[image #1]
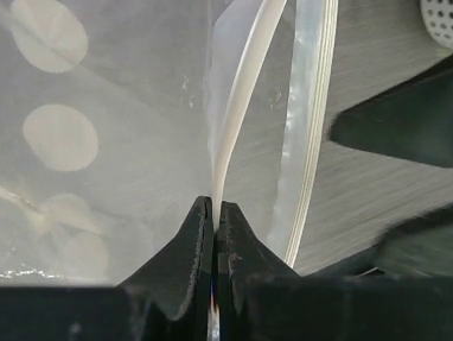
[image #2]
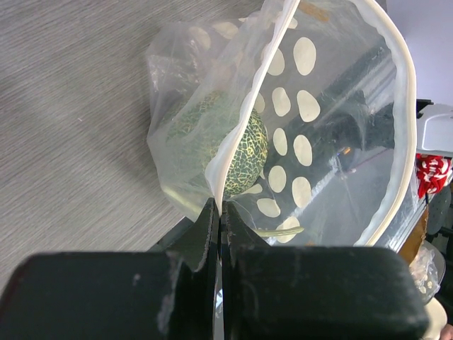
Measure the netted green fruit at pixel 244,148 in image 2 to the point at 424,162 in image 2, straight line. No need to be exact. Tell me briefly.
Just about 0.86 m.
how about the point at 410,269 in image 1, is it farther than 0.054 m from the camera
Yes.
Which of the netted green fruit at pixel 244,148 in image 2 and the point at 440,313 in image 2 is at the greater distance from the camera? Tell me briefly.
It would be the point at 440,313 in image 2.
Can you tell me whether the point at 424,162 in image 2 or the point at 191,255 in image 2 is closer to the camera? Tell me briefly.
The point at 191,255 in image 2 is the nearer one.
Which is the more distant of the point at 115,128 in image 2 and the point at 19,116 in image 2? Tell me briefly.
The point at 115,128 in image 2 is further away.
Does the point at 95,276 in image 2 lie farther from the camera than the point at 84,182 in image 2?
No.
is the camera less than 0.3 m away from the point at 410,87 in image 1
Yes.
